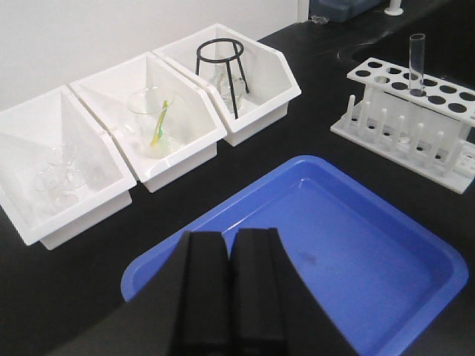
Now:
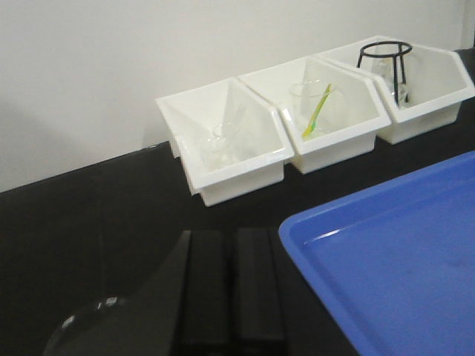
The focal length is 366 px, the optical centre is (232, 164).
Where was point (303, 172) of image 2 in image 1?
[152, 191]
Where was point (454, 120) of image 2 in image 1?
[286, 114]
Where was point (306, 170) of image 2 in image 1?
[155, 189]
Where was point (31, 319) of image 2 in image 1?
out of view
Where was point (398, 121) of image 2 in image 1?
[233, 131]
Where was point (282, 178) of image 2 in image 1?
[130, 201]
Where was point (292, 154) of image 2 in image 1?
[135, 183]
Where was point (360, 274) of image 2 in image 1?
hidden
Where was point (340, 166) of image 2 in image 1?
[187, 178]
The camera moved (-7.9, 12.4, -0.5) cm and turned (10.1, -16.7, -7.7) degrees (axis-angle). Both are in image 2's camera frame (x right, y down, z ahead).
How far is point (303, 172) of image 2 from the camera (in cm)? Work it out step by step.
Match in image 1: (152, 191)
Lens distortion: small
With the camera's turn undone = (152, 191) rotated by (-10.1, 16.7, 7.7) degrees = (252, 252)
Disparity in y = 252 − 172 = 80 px
Pixels from centre = 252 − 164 = 88 px
Depth = (focal length × move down − pixels from centre × move ahead) / disparity = (366 × 12.4 − 88 × (-0.5)) / 80 = (4538.4 − (-44)) / 80 = 4582.4 / 80 = 57.3 cm
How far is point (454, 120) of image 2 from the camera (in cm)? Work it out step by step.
Match in image 1: (286, 114)
Lens distortion: small
With the camera's turn undone = (286, 114) rotated by (-10.1, 16.7, 7.7) degrees = (405, 193)
Disparity in y = 193 − 120 = 73 px
Pixels from centre = 193 − 164 = 29 px
Depth = (focal length × move down − pixels from centre × move ahead) / disparity = (366 × 12.4 − 29 × (-0.5)) / 73 = (4538.4 − (-14.5)) / 73 = 4552.9 / 73 = 62.4 cm
